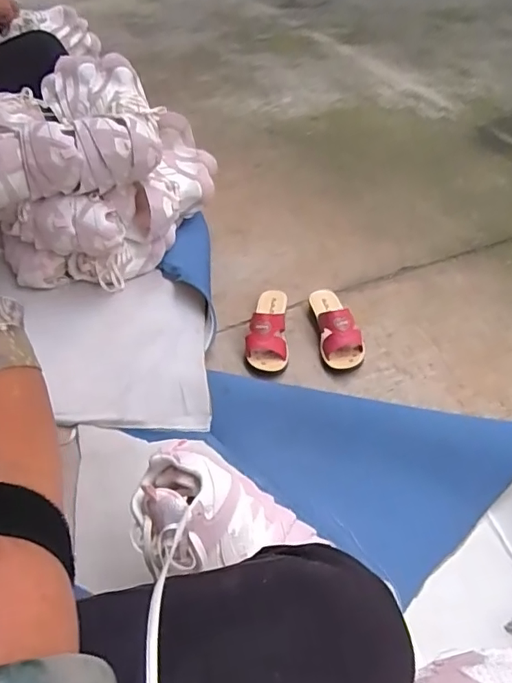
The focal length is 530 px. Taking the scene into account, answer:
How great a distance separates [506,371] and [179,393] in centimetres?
63.0

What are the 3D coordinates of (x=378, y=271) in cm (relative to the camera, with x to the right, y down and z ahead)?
(29.5, -17.0, 127.7)

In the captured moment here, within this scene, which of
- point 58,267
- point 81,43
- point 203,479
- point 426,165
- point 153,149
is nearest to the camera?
point 203,479

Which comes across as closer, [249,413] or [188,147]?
[249,413]

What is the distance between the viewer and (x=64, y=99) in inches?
45.53

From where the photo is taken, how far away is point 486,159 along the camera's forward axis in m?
1.65

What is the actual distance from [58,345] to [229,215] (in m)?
0.59

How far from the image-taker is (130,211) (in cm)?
121.3

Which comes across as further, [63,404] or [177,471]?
[63,404]

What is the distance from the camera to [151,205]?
114.5 centimetres

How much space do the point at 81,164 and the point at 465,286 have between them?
885mm

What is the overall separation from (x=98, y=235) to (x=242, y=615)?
926mm

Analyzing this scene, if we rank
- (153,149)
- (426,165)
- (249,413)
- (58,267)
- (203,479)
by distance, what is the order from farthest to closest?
(426,165) → (58,267) → (153,149) → (249,413) → (203,479)

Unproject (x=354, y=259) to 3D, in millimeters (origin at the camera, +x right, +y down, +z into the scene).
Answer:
(243, -203, 1308)

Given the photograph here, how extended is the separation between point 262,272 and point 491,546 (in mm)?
745

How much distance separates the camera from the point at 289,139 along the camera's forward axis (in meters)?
1.74

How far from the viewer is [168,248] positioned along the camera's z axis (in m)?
1.23

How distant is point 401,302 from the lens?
1.19 meters

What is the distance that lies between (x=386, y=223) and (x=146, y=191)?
64.6 cm

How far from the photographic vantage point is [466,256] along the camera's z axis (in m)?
1.30

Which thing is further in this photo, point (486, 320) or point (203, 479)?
point (486, 320)

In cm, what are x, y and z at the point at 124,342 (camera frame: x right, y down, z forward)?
(-28.2, 0.3, 111.5)

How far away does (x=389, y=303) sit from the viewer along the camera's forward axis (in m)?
1.19
